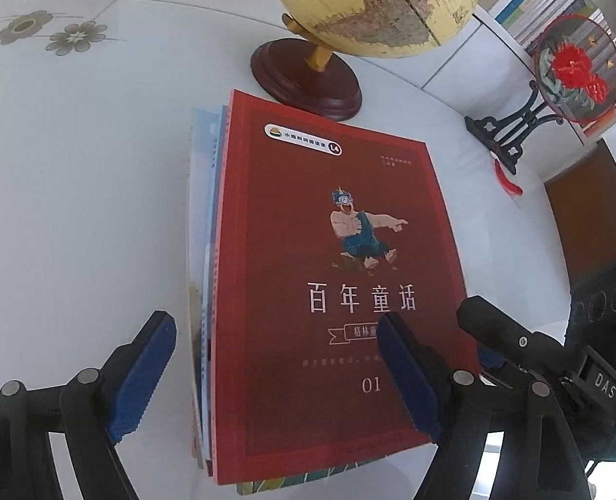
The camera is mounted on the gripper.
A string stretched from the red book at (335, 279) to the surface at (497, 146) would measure 52.3 cm.
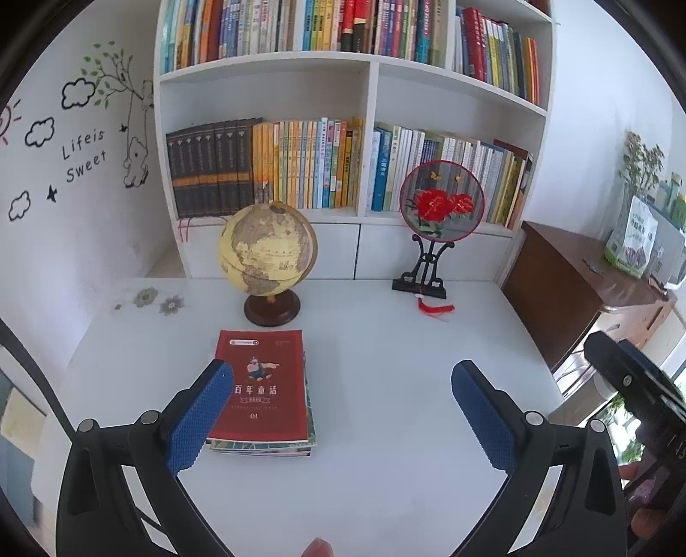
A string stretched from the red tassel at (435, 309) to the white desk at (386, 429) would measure 36.0 cm.
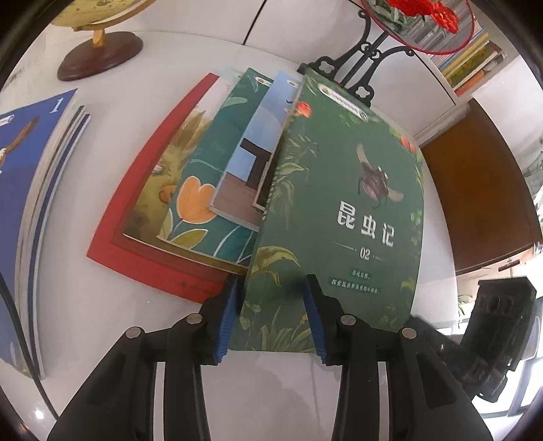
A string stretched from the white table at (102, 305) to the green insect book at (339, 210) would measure 17.2 cm.
